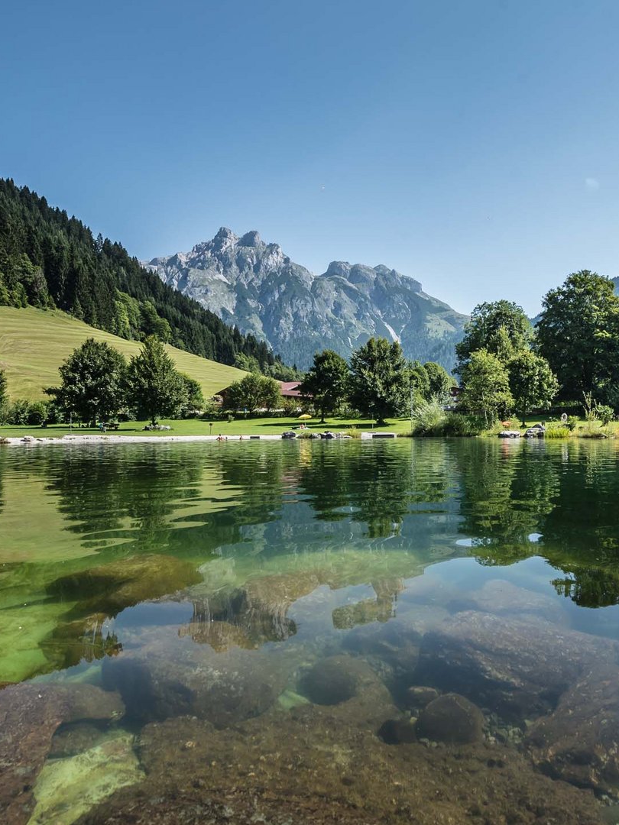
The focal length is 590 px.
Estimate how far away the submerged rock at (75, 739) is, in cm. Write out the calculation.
Edge pixels: (51, 741), (109, 730)
Real size: about 31.5 cm
Size in the image = sqrt((109 - 51)^2 + (741 - 730)^2) = 59 px
Distance from the camera = focal length * real size / size in the image = 590 * 31.5 / 59 = 315.0 cm
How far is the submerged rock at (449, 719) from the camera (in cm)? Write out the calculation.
Edge pixels: (415, 721), (484, 721)
Real size: about 38.2 cm
Size in the image = 484 - 415 = 69 px
Distance from the camera = focal length * real size / size in the image = 590 * 38.2 / 69 = 326.6 cm
